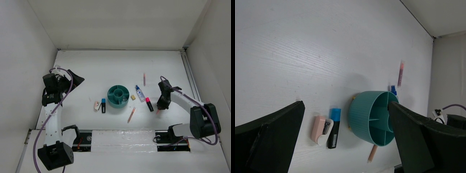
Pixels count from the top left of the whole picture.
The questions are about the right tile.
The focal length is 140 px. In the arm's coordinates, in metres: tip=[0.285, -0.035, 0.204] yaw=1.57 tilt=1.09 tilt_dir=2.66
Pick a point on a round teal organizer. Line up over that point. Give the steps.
Round teal organizer: pixel (379, 117)
Going straight down, the gripper lands at: (287, 97)
Error right in the picture ≈ 0.199 m
Error up in the picture ≈ -0.055 m
Picture right, in the arm's axes = (cos(yaw), sin(yaw)) = (cos(1.57), sin(1.57)) = (0.001, 1.000)
Picture up, in the arm's axes = (-sin(yaw), cos(yaw)) = (-1.000, 0.001)
Move = error right · picture right + error up · picture up = 0.199 · (0.001, 1.000) + (-0.055) · (-1.000, 0.001) = (0.055, 0.199) m
Target = tip + move = (0.285, -0.035) + (0.055, 0.199) = (0.340, 0.164) m
Distance to move = √(0.055² + 0.199²) = 0.206 m
Lined up already (within 0.02 m)? 0.206 ≥ 0.02, so no
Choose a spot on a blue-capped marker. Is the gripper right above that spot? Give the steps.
Blue-capped marker: pixel (333, 127)
Going straight down, the gripper lands at: (287, 97)
Error right in the picture ≈ 0.111 m
Error up in the picture ≈ -0.082 m
Picture right, in the arm's axes = (cos(yaw), sin(yaw)) = (cos(1.57), sin(1.57)) = (0.001, 1.000)
Picture up, in the arm's axes = (-sin(yaw), cos(yaw)) = (-1.000, 0.001)
Move = error right · picture right + error up · picture up = 0.111 · (0.001, 1.000) + (-0.082) · (-1.000, 0.001) = (0.082, 0.111) m
Target = tip + move = (0.285, -0.035) + (0.082, 0.111) = (0.367, 0.076) m
Distance to move = √(0.082² + 0.111²) = 0.138 m
Lined up (within 0.02 m)? 0.138 ≥ 0.02, so no
